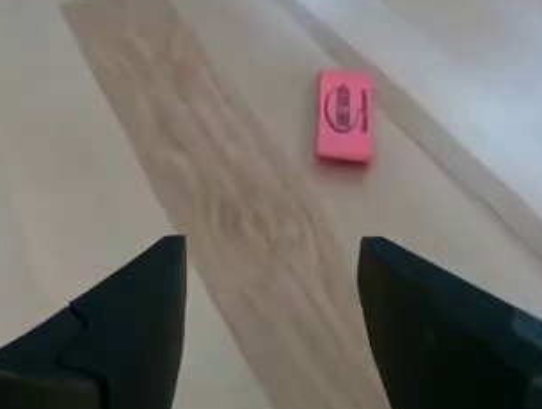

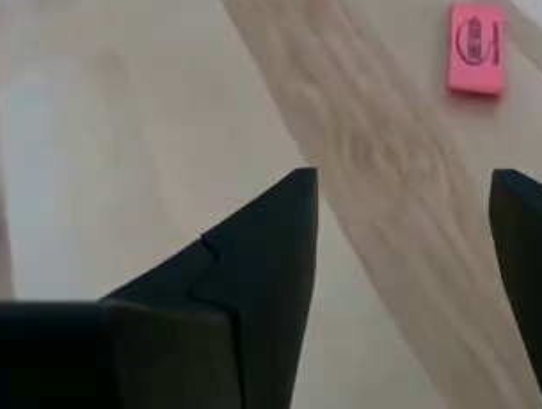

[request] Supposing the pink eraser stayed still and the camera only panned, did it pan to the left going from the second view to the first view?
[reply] no
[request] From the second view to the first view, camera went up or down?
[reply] up
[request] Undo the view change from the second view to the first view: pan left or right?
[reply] left
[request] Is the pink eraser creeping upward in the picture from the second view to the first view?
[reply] no
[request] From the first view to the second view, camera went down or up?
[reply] down
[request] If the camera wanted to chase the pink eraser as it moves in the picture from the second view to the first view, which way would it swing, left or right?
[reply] left
